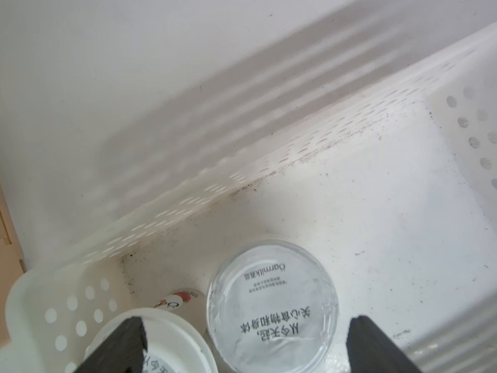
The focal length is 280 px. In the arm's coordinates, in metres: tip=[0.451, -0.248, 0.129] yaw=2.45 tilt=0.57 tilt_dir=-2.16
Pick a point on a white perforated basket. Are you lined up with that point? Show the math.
White perforated basket: at (411, 180)
Going straight down, the gripper lands at: (254, 282)
Error right in the picture: about 0.113 m
Error up in the picture: about 0.055 m
Picture right, in the arm's axes = (cos(yaw), sin(yaw)) = (cos(2.45), sin(2.45)) = (-0.770, 0.638)
Picture up, in the arm's axes = (-sin(yaw), cos(yaw)) = (-0.638, -0.770)
Move = error right * picture right + error up * picture up = 0.113 * (-0.770, 0.638) + 0.055 * (-0.638, -0.770) = (-0.122, 0.030) m
Goal = tip + move = (0.451, -0.248) + (-0.122, 0.030) = (0.329, -0.218) m
Distance to move = sqrt((-0.122)^2 + 0.030^2) = 0.126 m
Lined up (within 0.02 m)? 0.126 >= 0.02, so no
